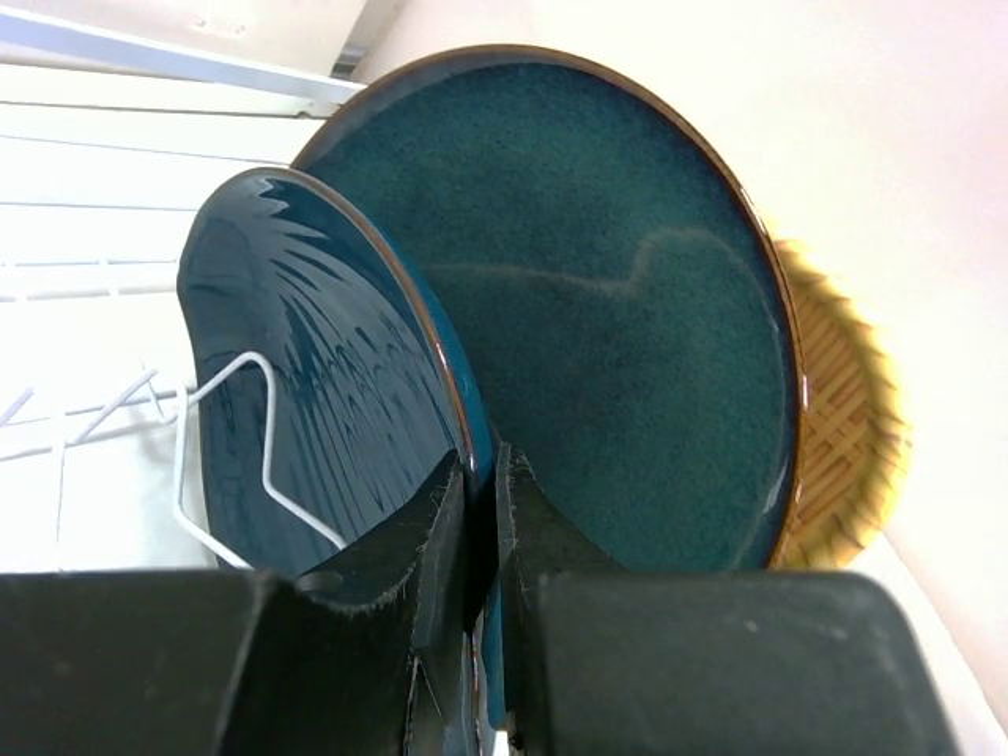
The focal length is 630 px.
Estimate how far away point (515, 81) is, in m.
0.180
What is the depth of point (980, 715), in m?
0.335
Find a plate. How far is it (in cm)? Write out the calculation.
Location: (589, 244)
Edges: (428, 58), (784, 525)
Size in pixels = sqrt((784 - 428)**2 + (525 - 58)**2) = 587 px
Actual size ~ 17.0 cm
Distance from the camera = focal length * actual size / size in pixels = 630 * 17.0 / 587 = 18.2 cm
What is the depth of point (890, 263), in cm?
30.0
